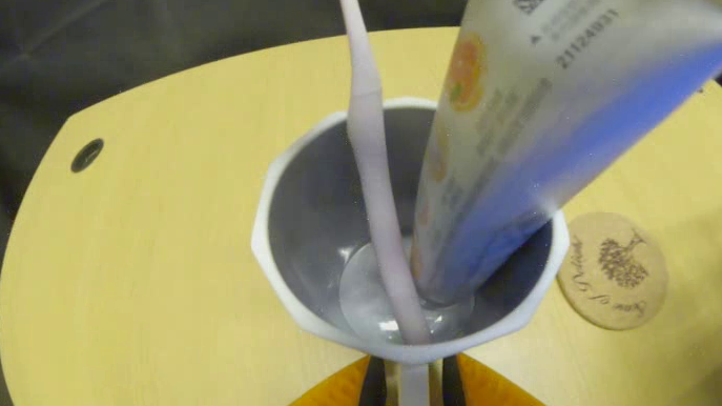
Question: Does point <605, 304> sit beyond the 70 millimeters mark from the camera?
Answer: yes

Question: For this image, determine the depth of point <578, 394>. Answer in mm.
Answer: From where the picture was taken, point <578, 394> is about 134 millimeters away.

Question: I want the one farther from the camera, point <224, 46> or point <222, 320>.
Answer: Depth comparison of point <224, 46> and point <222, 320>: the farther is point <224, 46>.

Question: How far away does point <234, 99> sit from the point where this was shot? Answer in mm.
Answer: The depth of point <234, 99> is 325 millimeters.

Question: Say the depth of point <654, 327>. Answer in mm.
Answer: The estimated depth of point <654, 327> from the camera is 145 millimeters.

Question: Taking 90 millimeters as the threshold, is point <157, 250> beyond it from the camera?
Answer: yes

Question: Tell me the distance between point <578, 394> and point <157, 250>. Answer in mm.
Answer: The vector from point <578, 394> to point <157, 250> has a length of 310 millimeters.

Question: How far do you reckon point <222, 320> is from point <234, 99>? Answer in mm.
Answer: A straight line from point <222, 320> to point <234, 99> would be 251 millimeters long.

